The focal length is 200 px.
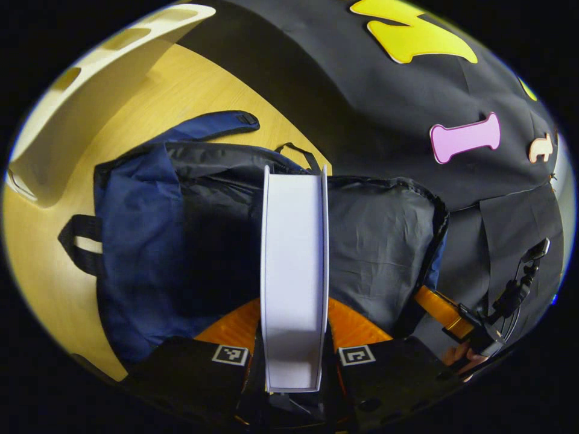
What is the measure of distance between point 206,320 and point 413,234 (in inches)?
10.11

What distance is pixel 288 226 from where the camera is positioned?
0.105 meters

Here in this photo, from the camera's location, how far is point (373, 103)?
13.76 inches

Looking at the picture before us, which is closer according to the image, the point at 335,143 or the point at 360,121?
the point at 360,121

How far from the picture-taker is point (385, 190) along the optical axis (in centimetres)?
18.3

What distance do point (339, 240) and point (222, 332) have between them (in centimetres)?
13.5

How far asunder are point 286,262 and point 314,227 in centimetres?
2.7

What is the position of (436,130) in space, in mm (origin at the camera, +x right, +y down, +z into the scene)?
(398, -272, 352)

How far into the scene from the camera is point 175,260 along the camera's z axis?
17.4 centimetres

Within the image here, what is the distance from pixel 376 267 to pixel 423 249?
0.062 m

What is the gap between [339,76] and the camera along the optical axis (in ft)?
0.975

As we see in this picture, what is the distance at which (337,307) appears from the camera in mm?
120

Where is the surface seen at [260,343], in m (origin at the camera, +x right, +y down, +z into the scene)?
(-0.017, 0.079, 0.083)

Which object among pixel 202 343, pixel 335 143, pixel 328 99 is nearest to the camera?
pixel 202 343

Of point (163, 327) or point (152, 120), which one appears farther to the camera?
point (152, 120)

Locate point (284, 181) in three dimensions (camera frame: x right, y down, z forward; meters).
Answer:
(-0.003, -0.023, 0.111)

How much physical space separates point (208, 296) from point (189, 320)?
4.3cm

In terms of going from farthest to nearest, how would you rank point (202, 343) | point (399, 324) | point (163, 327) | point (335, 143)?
point (335, 143) → point (399, 324) → point (163, 327) → point (202, 343)

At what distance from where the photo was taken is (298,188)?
0.109 meters

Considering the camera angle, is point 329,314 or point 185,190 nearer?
point 329,314

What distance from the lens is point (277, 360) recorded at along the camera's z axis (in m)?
0.087

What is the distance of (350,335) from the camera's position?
8.2 centimetres

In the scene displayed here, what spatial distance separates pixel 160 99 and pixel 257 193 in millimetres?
243
